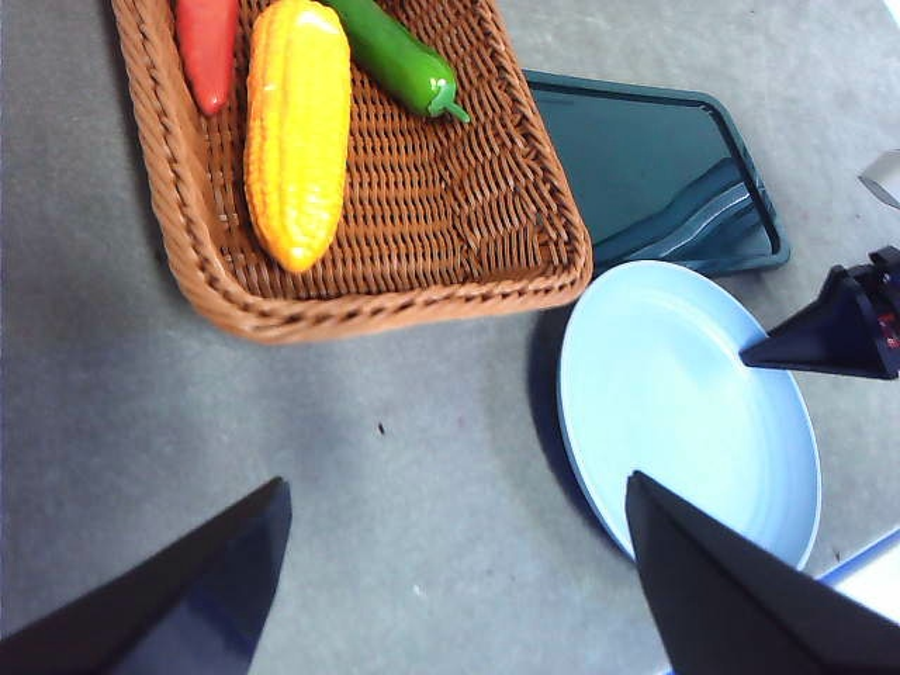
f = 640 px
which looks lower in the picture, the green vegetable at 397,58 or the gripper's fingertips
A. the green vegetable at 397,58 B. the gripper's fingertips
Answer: B
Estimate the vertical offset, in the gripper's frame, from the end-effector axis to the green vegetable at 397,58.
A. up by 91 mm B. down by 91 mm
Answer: A
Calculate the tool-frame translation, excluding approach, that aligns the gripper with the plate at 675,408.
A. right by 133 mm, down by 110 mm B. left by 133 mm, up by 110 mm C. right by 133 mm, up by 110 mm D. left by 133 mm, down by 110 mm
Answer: A
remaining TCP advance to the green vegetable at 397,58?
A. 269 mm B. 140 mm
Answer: A
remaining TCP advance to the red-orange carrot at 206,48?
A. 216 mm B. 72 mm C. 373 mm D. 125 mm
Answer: A
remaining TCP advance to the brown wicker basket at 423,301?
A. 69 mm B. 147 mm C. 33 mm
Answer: B
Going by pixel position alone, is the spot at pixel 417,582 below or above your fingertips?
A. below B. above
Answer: A
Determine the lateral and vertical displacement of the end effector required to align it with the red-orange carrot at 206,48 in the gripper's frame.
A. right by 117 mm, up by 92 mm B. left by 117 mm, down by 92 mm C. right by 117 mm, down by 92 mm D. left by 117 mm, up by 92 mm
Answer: D
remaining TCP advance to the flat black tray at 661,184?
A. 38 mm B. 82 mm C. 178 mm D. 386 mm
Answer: D
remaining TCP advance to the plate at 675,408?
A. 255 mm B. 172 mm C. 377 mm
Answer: A
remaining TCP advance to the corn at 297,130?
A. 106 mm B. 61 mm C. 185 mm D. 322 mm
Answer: C
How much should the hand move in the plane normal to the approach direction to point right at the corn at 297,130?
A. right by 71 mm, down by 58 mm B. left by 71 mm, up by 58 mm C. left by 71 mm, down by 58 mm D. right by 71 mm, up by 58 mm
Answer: B
